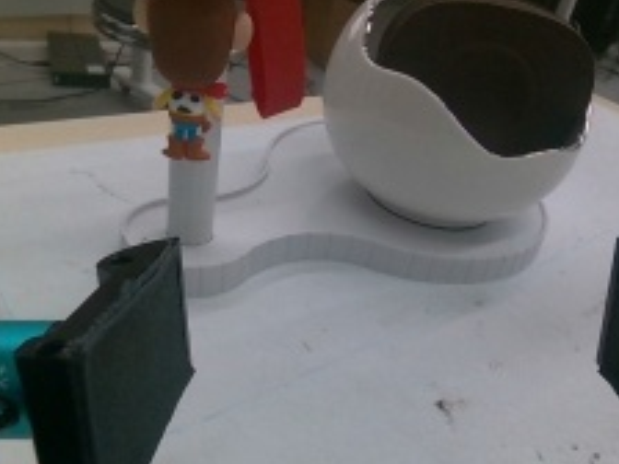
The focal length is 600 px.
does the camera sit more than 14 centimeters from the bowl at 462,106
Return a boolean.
True
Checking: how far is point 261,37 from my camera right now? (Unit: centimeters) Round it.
22 centimeters
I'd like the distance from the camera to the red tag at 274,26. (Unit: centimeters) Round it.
23 centimeters
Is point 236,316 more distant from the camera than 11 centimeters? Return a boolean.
True
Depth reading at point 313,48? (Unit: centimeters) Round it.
270 centimeters
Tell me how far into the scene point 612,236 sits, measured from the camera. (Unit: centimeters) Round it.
37 centimeters
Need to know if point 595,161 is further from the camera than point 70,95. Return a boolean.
False
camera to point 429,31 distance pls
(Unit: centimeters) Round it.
27 centimeters
